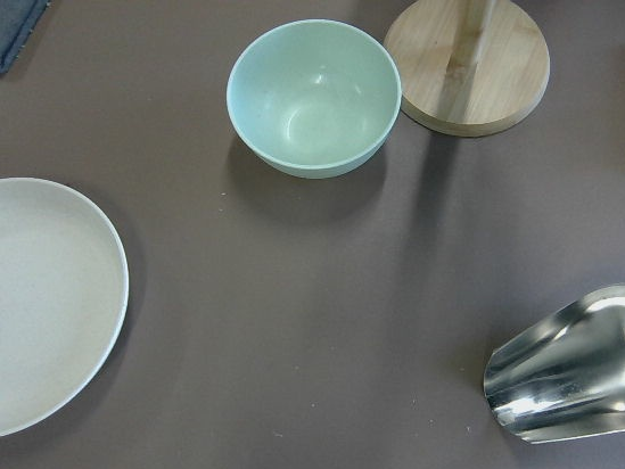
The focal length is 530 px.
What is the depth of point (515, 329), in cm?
40.7
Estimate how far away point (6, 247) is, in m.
0.427
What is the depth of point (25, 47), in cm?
48.8
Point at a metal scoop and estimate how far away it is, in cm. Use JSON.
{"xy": [613, 363], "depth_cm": 37.0}
